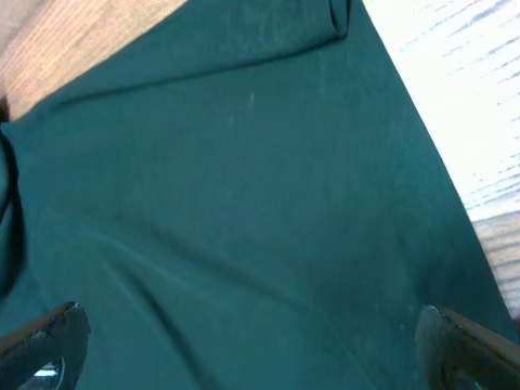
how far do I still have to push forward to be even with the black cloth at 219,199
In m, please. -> For the fingertips to be even with the black cloth at 219,199, the arm must advance 0.190 m.
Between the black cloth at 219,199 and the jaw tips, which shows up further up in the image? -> In the image, the black cloth at 219,199 appears further up.
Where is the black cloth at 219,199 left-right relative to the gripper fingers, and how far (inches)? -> To be in line with the black cloth at 219,199, the fingertips should slide 1.1 in left.
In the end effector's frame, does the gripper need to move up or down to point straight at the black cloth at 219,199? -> To aim directly at the black cloth at 219,199, the end effector must shift, in its own frame, down.
